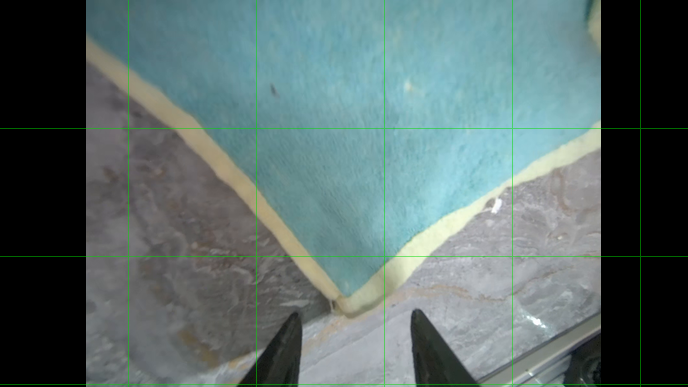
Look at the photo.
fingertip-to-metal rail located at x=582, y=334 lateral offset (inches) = right by 9
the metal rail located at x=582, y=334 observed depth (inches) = 8
